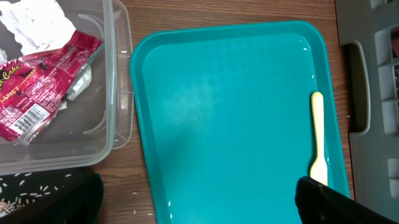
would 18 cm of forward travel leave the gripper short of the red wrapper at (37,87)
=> No
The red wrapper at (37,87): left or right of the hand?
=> Left
